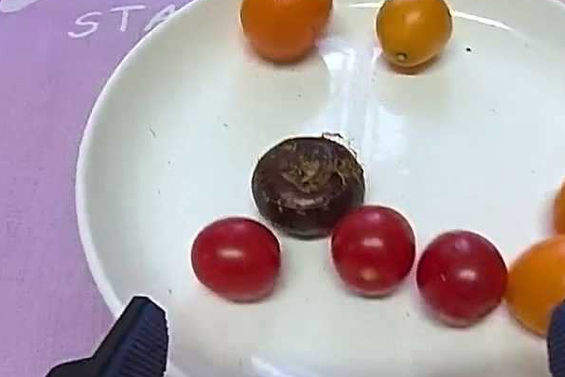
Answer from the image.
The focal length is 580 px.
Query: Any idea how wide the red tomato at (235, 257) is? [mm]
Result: 30
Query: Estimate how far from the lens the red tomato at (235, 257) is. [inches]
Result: 7.4
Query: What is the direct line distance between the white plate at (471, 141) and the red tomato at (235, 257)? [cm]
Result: 12.4
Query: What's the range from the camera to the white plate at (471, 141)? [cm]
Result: 26.1
